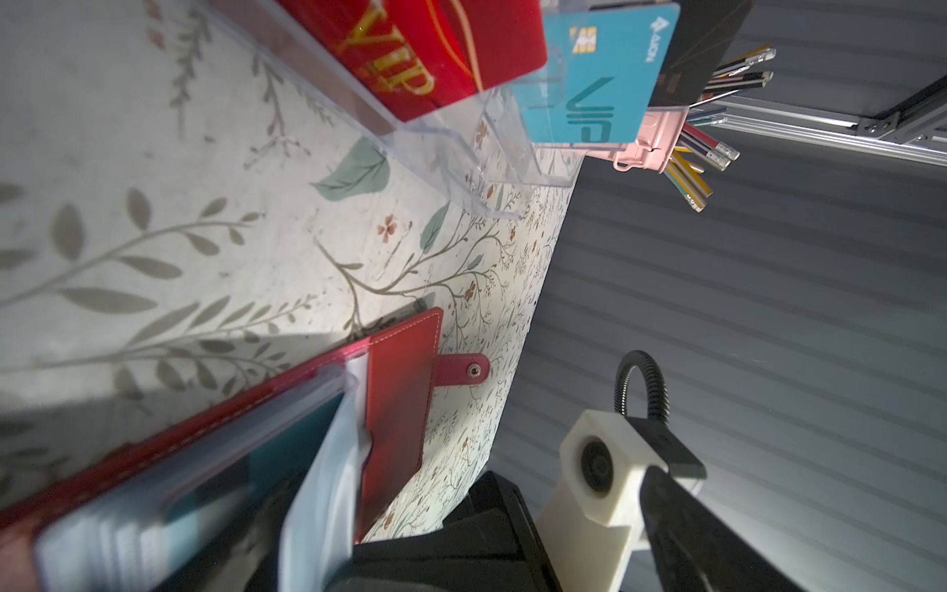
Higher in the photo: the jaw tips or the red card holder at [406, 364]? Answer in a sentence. The red card holder at [406, 364] is higher in the photo.
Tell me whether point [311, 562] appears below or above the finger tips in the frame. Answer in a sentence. Point [311, 562] appears below the finger tips in the frame.
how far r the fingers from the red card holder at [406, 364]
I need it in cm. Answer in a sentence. The distance separating the red card holder at [406, 364] from the fingertips is 8.4 cm.
